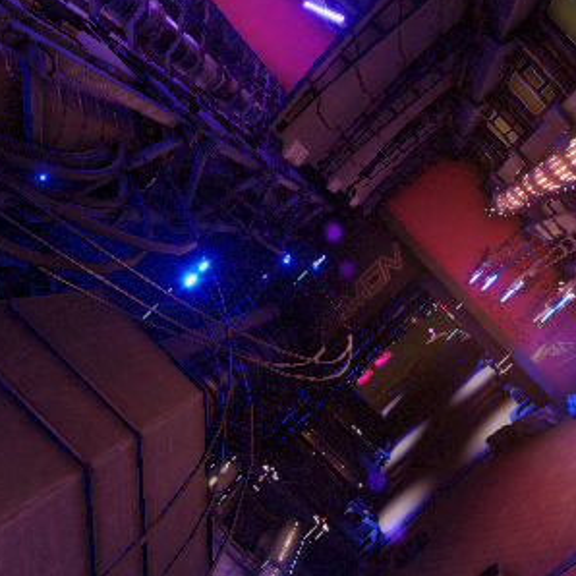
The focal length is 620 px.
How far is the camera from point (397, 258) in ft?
96.5

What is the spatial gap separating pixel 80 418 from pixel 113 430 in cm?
52

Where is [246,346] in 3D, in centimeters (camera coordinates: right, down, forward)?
(-141, 229, 2291)

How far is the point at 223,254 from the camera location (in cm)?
3171

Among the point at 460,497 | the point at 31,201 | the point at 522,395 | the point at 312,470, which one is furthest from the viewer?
the point at 312,470

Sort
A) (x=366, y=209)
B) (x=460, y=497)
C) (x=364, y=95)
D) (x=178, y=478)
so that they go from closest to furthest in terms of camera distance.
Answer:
(x=178, y=478) → (x=364, y=95) → (x=366, y=209) → (x=460, y=497)

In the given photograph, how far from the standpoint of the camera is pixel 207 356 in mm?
21499

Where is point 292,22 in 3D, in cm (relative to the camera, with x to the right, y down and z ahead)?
(43, -1109, 2802)

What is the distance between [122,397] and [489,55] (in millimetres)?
9729

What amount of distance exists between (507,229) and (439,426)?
20.1 metres

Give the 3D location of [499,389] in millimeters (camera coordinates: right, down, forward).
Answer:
(13433, 6494, 37218)

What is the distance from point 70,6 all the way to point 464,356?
166 ft

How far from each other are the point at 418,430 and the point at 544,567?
2874cm

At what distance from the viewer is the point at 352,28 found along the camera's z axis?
8705mm

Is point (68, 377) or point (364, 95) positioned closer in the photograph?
point (68, 377)

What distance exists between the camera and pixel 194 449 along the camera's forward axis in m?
11.4

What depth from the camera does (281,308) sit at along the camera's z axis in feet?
96.2

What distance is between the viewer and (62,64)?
7.28 metres

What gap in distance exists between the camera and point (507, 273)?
26.5 m

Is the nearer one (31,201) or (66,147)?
(31,201)

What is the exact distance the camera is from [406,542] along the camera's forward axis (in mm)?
28939

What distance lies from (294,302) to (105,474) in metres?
22.8

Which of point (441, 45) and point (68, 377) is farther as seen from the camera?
point (441, 45)
